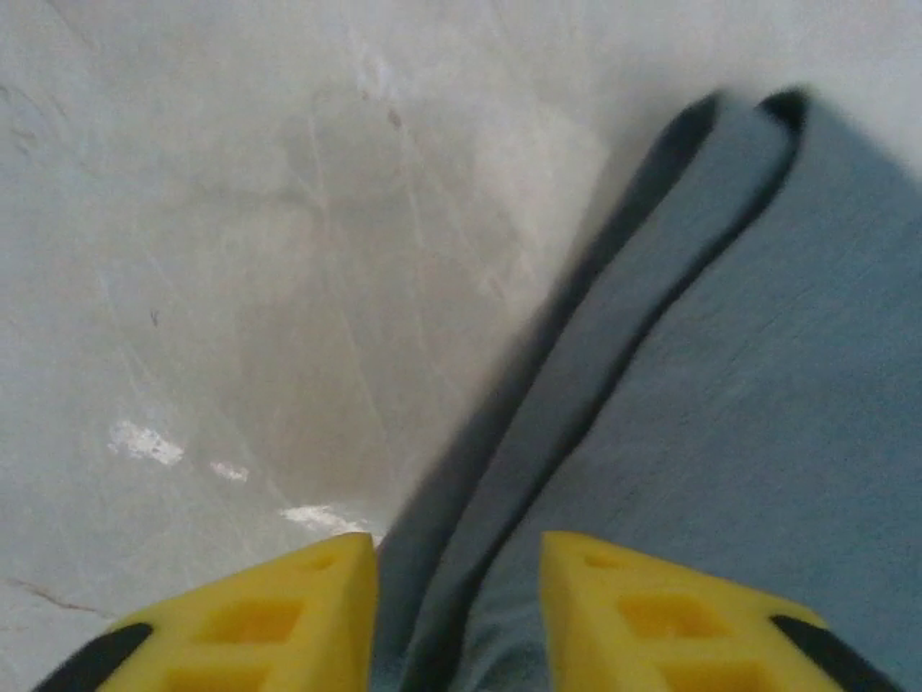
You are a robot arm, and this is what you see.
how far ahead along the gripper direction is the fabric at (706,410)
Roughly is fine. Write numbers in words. Sixteen millimetres
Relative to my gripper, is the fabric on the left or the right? Right
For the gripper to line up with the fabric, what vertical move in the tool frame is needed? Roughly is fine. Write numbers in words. Up: nineteen millimetres
